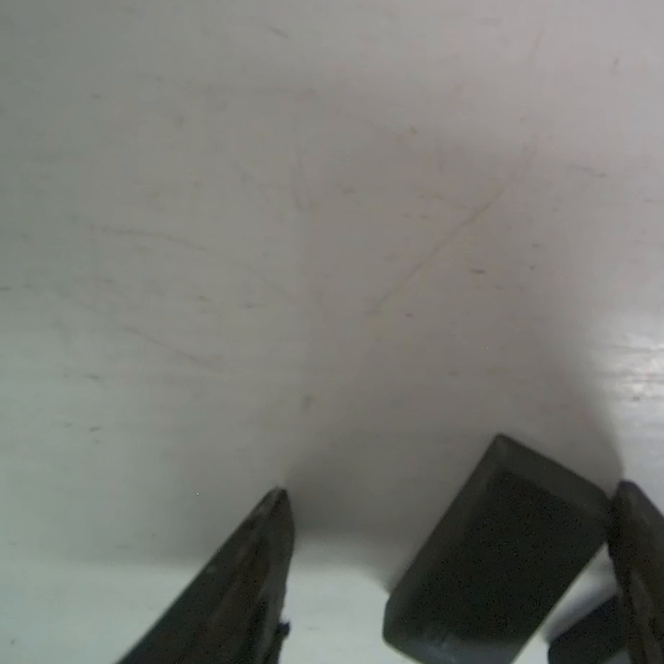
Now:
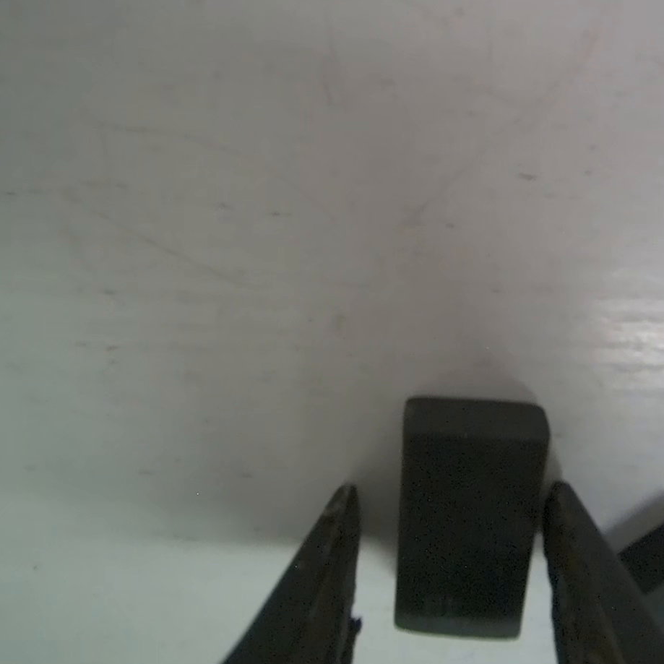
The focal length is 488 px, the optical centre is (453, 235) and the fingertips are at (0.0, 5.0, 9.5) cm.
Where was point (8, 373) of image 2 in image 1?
out of view
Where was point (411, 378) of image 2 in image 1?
[374, 456]
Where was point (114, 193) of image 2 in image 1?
[100, 288]
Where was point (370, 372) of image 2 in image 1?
[337, 449]
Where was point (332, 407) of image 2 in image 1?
[300, 482]
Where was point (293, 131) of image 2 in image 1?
[265, 233]
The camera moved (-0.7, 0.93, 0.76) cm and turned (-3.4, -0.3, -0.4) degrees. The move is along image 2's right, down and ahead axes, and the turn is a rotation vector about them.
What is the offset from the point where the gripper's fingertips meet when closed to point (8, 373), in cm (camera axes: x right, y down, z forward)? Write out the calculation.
Match in image 1: out of view, so can't triangulate
Estimated depth ≈ 9.0 cm
Right of the camera = (x − centre x) × depth / focal length = (8 − 453) × 9.0 / 488 = -8.2 cm
Down from the camera = (y − centre y) × depth / focal length = (373 − 235) × 9.0 / 488 = 2.5 cm
Offset = (right, down, depth) − fingertips = (-8.2, 2.5, 9.0) − (0.0, 5.0, 9.5) = (-8.2, -2.5, -0.5) cm
Between the fingers? no
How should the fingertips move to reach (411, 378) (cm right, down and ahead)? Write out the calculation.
Match in image 1: (374, 456)
Lens distortion: small, but non-square pixels can throw off triangulation
Estimated depth ≈ 8.8 cm
Right of the camera ≈ -0.8 cm
Down from the camera ≈ 2.4 cm
Offset = (right, down, depth) − fingertips = (-0.8, 2.4, 8.8) − (0.0, 5.0, 9.5) = (-0.8, -2.6, -0.7) cm
Between the fingers? no
